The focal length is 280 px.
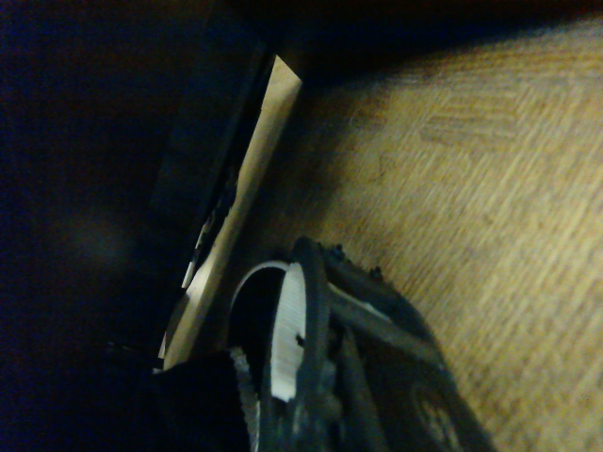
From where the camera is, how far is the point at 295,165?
0.693ft

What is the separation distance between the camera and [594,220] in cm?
5.0

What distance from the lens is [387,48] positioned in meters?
0.136

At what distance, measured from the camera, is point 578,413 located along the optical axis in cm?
4.3

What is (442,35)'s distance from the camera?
0.106 meters

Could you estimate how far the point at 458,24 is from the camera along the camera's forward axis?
0.097 m
